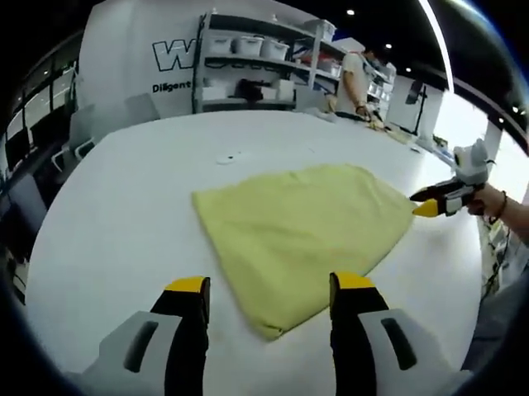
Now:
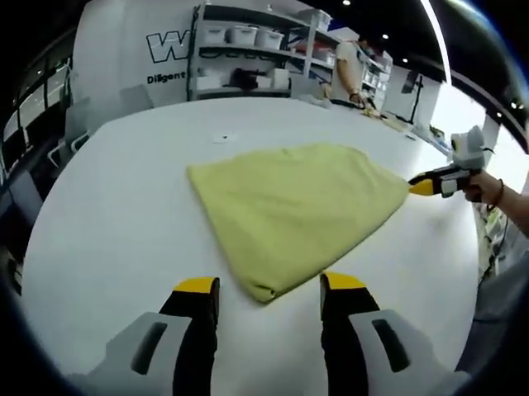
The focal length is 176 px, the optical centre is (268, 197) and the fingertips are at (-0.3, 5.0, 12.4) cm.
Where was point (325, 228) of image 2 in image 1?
[332, 259]
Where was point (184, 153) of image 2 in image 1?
[189, 174]
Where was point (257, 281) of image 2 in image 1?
[266, 321]
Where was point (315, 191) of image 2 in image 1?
[322, 219]
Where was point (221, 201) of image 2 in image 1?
[228, 233]
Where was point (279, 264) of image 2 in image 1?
[286, 299]
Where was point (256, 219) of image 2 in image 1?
[264, 253]
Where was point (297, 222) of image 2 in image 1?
[305, 254]
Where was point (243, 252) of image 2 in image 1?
[251, 288]
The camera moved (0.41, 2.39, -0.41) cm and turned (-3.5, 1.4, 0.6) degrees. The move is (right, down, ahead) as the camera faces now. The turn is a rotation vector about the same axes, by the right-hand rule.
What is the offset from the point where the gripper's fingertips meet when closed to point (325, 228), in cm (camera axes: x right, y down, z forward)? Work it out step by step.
Same point in image 1: (332, 259)
Lens distortion: too large to triangulate
Depth by eye ≈ 18.5 cm
Right of the camera ≈ 6.3 cm
Down from the camera ≈ 3.4 cm
From the fingertips = (right, down, depth) - fingertips = (6.3, 3.4, 18.5) - (-0.3, 5.0, 12.4) = (6.6, -1.6, 6.1) cm
Between the fingers? no
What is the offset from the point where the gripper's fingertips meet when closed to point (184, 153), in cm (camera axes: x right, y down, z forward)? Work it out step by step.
Same point in image 1: (189, 174)
Lens distortion: too large to triangulate
Depth by eye ≈ 29.0 cm
Right of the camera ≈ -15.4 cm
Down from the camera ≈ -8.1 cm
From the fingertips = (right, down, depth) - fingertips = (-15.4, -8.1, 29.0) - (-0.3, 5.0, 12.4) = (-15.1, -13.1, 16.6) cm
Between the fingers? no
